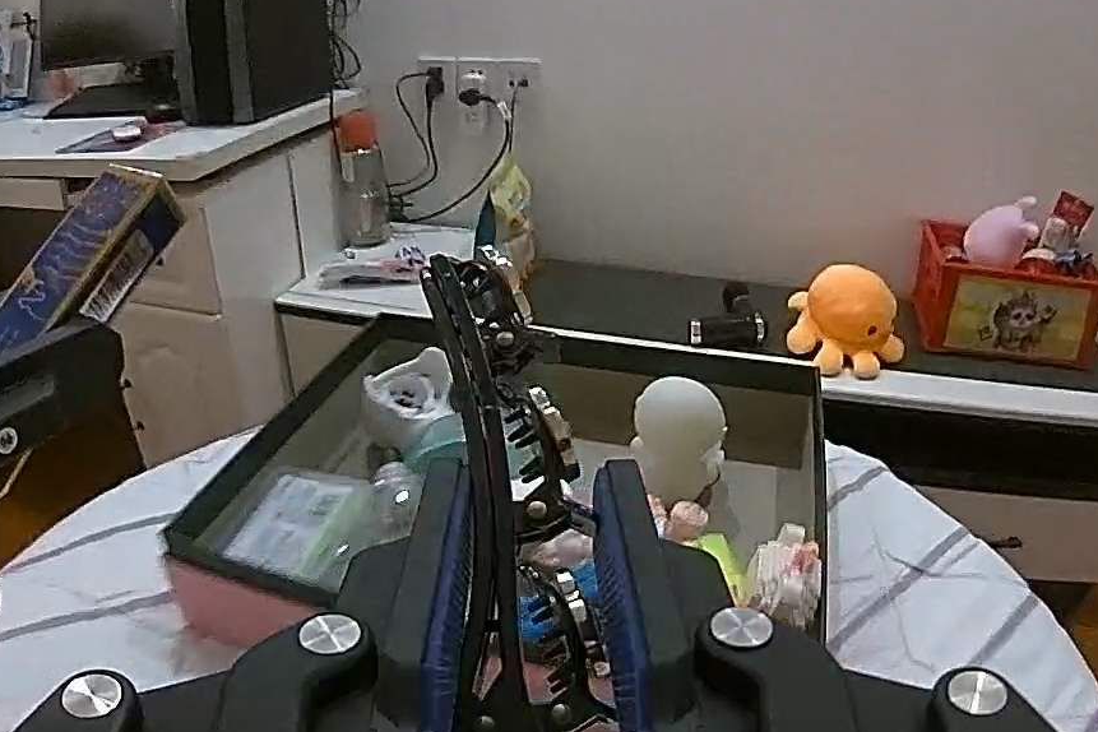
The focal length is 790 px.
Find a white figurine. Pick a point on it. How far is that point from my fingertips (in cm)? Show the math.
Where the fingertips would meet: pixel (533, 504), depth ≈ 12.9 cm
White figurine: pixel (681, 424), depth ≈ 38.2 cm
Forward = object depth - fingertip depth = 38.2 - 12.9 = 25.3 cm
Right of the fingertips ≈ 7.6 cm
Down from the fingertips ≈ 3.1 cm
Distance = √(forward² + right² + down²) = √(25.3² + 7.6² + 3.1²) = 26.6 cm
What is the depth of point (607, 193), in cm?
144.9
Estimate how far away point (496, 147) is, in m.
1.463
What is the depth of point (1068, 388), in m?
1.025
